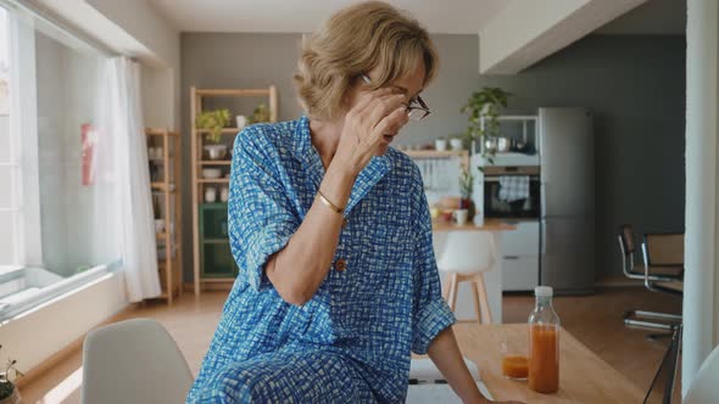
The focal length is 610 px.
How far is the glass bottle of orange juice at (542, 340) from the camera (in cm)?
133.1
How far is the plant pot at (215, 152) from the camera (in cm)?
596.5
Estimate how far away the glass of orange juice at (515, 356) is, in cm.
148.3
